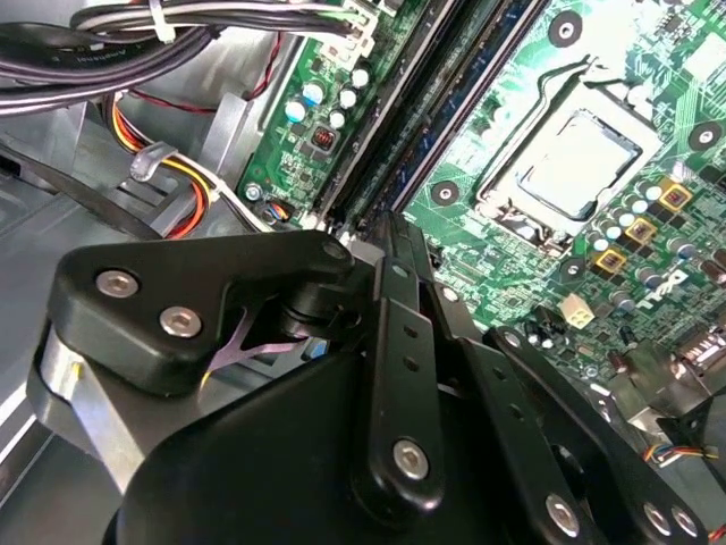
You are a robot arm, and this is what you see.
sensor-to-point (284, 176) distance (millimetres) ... 198
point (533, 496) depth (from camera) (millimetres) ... 67
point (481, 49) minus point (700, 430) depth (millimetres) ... -33
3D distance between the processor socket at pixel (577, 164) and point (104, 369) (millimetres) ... 181
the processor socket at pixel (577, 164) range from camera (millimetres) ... 183
